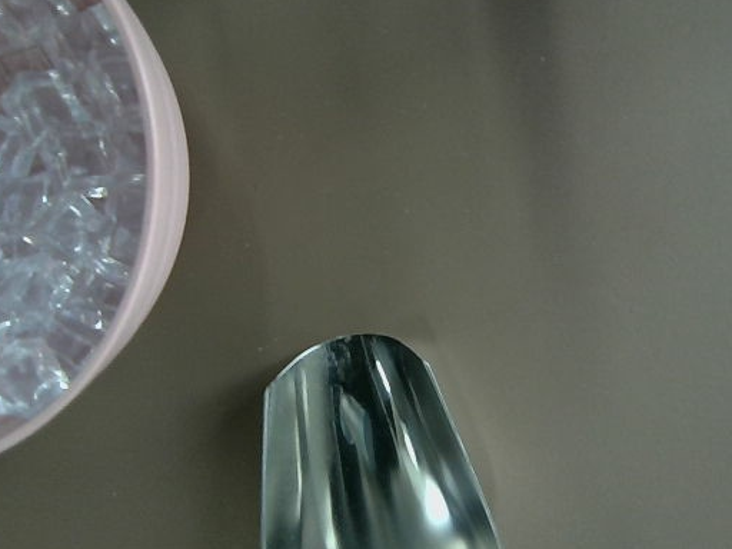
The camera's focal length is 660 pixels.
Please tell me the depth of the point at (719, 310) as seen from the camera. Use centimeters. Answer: 26.1 cm
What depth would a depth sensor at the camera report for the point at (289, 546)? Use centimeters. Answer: 26.9 cm
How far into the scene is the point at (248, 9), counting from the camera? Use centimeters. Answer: 27.8 cm
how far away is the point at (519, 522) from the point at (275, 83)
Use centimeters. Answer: 21.4 cm
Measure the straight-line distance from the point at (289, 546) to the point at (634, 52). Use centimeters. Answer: 24.1 cm
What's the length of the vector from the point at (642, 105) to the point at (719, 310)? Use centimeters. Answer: 8.9 cm
